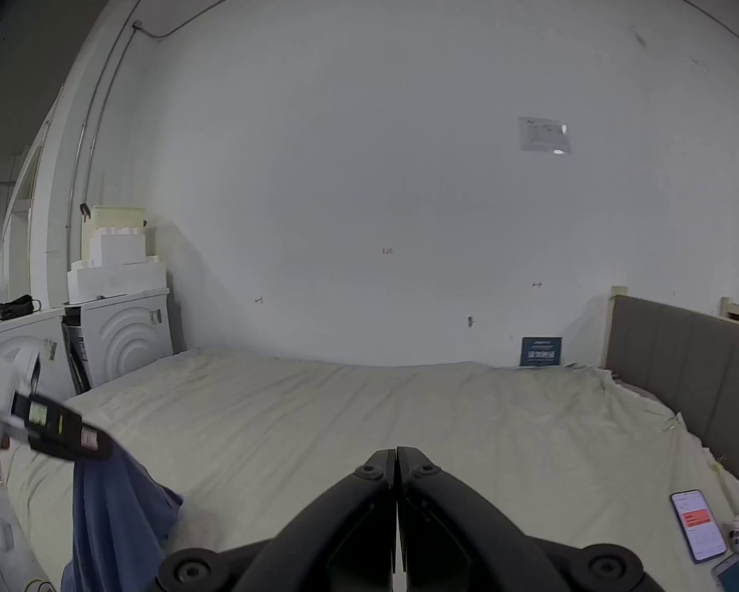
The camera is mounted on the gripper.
1. Is point (250, 519) further away from the camera than point (283, 176)? Return a boolean.
false
2. Depth reading at point (500, 126)?
100.6 cm
3. What's the range from the camera to point (193, 189)?
144.3 cm
4. Tell me how far into the scene point (214, 289) sits, measured from the camera.
144.7 cm
5. Need depth of point (518, 257) from the camera.
104.4 cm
6. Estimate how far point (214, 289) lies from point (500, 126) in the physical scene.
157.2 cm
7. Looking at this photo, what's the depth of point (435, 278)?
114.0 cm
